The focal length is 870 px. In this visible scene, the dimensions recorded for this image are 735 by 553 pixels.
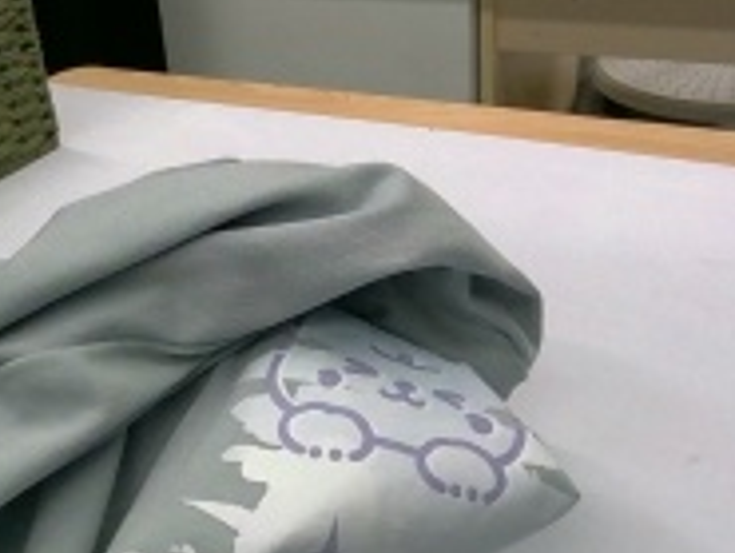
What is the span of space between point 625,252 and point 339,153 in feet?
0.589

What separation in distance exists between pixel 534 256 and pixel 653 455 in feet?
0.413

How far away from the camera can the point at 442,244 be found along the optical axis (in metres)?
0.211

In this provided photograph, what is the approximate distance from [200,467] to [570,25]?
148.7cm

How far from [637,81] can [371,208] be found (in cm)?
185.9

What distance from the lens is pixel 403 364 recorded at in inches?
8.33

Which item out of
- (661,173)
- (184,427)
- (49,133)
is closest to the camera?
(184,427)

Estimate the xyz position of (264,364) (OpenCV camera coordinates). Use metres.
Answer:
(-0.025, 0.021, 0.204)

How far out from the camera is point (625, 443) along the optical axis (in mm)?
284

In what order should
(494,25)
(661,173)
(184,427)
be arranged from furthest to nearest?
(494,25) → (661,173) → (184,427)

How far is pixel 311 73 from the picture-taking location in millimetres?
1769

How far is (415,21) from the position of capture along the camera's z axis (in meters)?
1.629

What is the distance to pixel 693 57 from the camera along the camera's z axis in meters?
1.488

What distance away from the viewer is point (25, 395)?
0.621 ft

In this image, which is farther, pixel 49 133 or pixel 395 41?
pixel 395 41

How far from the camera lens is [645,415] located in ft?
0.965

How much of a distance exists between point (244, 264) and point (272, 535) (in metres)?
0.062

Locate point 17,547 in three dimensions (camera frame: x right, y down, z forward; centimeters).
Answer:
(-8.2, 6.3, 19.5)

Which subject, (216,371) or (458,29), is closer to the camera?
(216,371)

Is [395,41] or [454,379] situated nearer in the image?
[454,379]

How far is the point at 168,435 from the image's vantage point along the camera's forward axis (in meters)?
0.200

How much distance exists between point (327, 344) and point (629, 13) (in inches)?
56.27

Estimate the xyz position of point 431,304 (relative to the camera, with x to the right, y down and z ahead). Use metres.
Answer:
(0.016, 0.007, 0.233)
